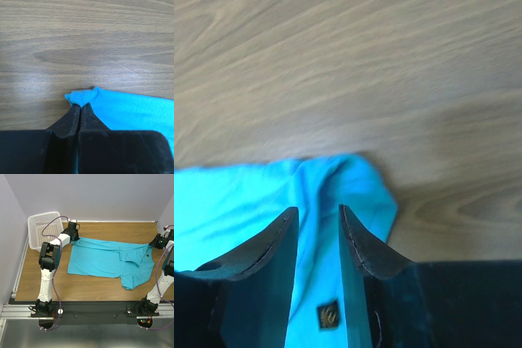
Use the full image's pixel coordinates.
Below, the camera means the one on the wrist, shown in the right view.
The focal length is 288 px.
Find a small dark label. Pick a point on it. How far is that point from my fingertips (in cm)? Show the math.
Where the fingertips would meet: at (317, 213), depth: about 14.9 cm
Small dark label: at (327, 315), depth: about 19.3 cm
Ahead = object depth - fingertip depth = 19.3 - 14.9 = 4.4 cm
Right of the fingertips: about 0.5 cm
Down from the fingertips: about 7.5 cm
Distance = sqrt(ahead^2 + right^2 + down^2) = sqrt(4.4^2 + 0.5^2 + 7.5^2) = 8.7 cm
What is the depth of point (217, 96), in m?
0.218
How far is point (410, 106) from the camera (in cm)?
16.3
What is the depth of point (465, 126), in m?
0.153
